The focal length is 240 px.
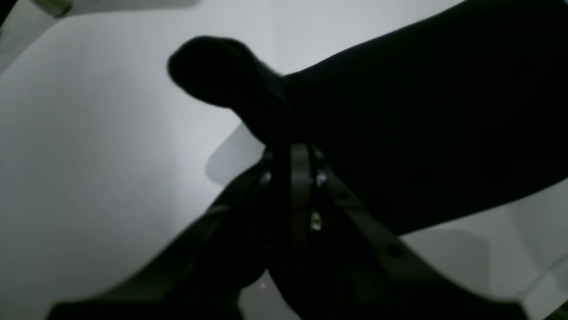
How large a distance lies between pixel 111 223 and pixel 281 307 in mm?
172

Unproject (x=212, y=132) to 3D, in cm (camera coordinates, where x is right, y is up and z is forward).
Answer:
(-7.0, 2.8, 22.2)

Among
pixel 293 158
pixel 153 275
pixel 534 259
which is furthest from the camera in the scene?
pixel 534 259

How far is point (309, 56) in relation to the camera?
220 millimetres

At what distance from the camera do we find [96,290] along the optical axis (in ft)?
0.71

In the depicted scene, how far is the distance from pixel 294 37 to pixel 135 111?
16.8cm

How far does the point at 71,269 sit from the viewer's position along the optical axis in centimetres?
22.2

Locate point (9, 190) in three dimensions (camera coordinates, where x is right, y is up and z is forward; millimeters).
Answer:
(-295, -29, 248)

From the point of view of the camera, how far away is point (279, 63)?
223 mm

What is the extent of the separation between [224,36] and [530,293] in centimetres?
32.2

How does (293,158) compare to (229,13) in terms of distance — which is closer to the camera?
(293,158)

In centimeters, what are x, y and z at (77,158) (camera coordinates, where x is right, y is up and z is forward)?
(-20.9, 0.4, 23.6)

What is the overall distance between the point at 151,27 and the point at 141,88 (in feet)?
0.21

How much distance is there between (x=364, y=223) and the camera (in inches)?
2.73

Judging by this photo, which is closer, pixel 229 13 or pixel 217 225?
pixel 217 225

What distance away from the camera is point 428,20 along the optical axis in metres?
0.20

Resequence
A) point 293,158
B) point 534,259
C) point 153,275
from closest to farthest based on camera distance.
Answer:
point 153,275 → point 293,158 → point 534,259

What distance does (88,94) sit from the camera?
24.4cm

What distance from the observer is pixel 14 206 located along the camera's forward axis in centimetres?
24.4

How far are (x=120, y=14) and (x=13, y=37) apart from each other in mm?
153

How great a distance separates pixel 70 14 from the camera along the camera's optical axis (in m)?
0.26

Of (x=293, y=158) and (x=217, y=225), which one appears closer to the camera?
(x=217, y=225)

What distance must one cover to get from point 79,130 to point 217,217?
0.26 m
